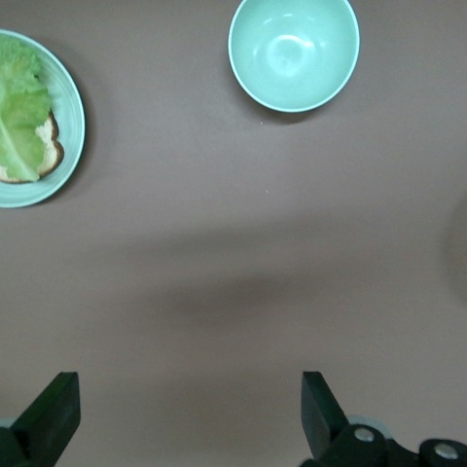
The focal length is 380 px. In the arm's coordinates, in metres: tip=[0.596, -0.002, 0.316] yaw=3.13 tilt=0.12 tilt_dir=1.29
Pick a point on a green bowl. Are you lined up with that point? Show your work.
Green bowl: at (293, 48)
Spot straight below the gripper: (214, 235)
Offset right in the image ≈ 0.095 m
Offset up in the image ≈ 0.215 m
Image right, in the arm's axes = (cos(yaw), sin(yaw)) = (cos(3.13), sin(3.13)) = (-1.000, 0.012)
Image up, in the arm's axes = (-sin(yaw), cos(yaw)) = (-0.012, -1.000)
Move = offset right × image right + offset up × image up = 0.095 × (-1.000, 0.012) + 0.215 × (-0.012, -1.000) = (-0.098, -0.214) m
Goal = tip + move = (0.596, -0.002) + (-0.098, -0.214) = (0.498, -0.216) m
Distance to move = √((-0.098)² + (-0.214)²) = 0.235 m
Lined up (within 0.02 m)? 0.235 ≥ 0.02, so no
